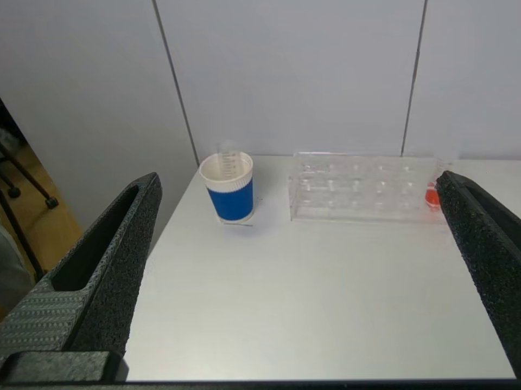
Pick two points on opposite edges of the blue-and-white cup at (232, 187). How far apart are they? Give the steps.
Physical span ≈ 6.8 cm
Edge pixels: (207, 187), (252, 187)
Span in the image = 252 − 207 = 45 px
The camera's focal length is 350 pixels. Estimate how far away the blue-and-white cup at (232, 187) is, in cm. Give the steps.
Distance from the camera = focal length × physical span / span in the image = 350 × 6.8 / 45 = 52.9 cm
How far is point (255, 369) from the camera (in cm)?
37.9
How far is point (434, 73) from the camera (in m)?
0.552
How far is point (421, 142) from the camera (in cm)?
63.4
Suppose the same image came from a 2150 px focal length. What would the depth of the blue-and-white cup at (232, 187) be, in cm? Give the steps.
Distance from the camera = focal length × physical span / span in the image = 2150 × 6.8 / 45 = 324.9 cm
